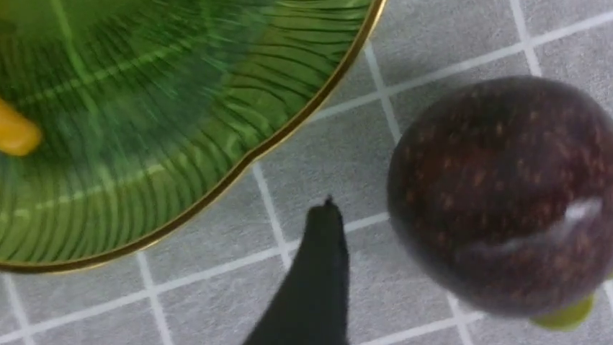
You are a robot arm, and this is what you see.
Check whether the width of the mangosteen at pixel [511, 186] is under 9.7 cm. yes
